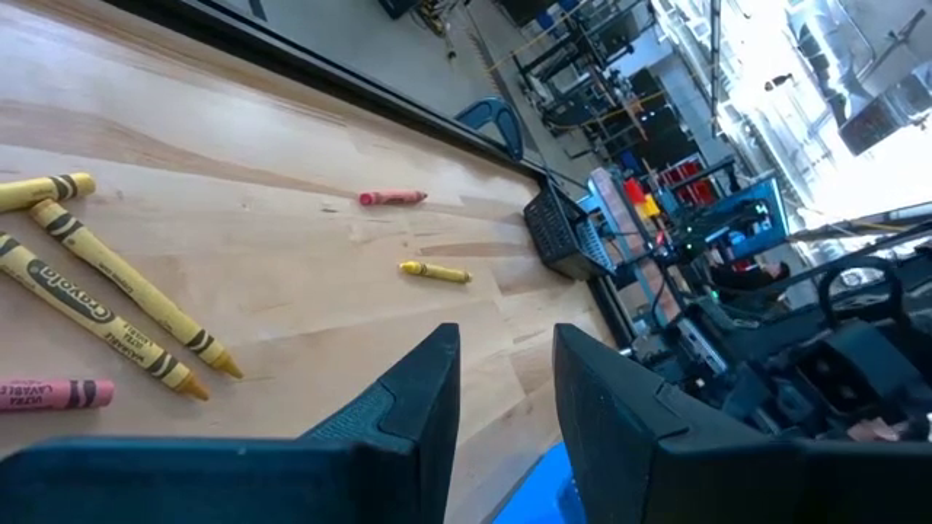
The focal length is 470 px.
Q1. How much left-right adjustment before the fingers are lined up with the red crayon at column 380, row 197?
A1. left: 8 cm

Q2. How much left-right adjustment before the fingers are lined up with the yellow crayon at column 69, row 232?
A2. left: 15 cm

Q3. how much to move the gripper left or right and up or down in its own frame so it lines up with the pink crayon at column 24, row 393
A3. left: 14 cm and down: 3 cm

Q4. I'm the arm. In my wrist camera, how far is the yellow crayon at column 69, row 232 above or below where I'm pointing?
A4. up: 1 cm

